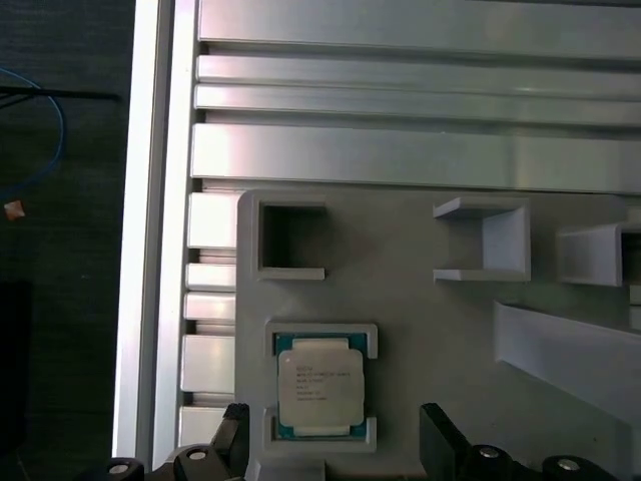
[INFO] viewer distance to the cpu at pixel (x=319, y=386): 0.197m
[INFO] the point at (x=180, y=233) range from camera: 0.222m
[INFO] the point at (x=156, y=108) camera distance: 0.225m
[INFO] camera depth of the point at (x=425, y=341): 0.215m
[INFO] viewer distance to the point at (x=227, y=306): 0.221m
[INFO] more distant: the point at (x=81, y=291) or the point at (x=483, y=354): The point at (x=81, y=291)
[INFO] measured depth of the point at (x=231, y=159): 0.224m
